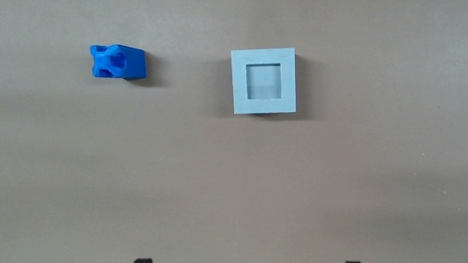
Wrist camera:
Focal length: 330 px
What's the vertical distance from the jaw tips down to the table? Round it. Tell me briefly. The drop is 0.41 m.
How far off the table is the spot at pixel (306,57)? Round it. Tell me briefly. Its height is 0.00 m.
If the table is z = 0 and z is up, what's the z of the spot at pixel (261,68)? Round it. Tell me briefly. It's 0.07 m up.
